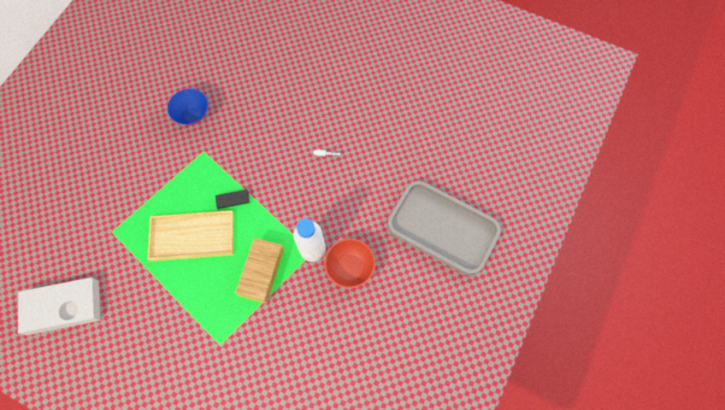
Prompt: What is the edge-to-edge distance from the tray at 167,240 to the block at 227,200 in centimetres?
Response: Approx. 0.9 cm.

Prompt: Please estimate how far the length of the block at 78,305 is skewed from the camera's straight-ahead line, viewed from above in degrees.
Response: Approx. 80°.

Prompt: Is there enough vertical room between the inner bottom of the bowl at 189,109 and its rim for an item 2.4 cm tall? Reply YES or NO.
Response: YES.

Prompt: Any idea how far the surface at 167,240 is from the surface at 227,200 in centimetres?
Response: Approx. 13.3 cm.

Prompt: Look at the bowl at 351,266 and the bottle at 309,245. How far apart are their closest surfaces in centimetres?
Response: Approx. 0.9 cm.

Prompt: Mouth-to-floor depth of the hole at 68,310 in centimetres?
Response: Approx. 1.3 cm.

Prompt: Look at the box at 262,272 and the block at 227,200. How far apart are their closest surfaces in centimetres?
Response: Approx. 8.1 cm.

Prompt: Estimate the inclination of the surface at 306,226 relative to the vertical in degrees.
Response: Approx. 90°.

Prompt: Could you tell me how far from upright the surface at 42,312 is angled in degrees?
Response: Approx. 90°.

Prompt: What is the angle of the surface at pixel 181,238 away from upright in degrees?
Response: Approx. 90°.

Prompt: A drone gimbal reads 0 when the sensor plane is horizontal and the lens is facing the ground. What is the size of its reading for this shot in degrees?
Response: Approx. 20°.

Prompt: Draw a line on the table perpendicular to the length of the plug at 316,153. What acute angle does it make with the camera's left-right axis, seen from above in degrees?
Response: Approx. 84°.

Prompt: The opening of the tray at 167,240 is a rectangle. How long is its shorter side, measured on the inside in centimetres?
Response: Approx. 7.9 cm.

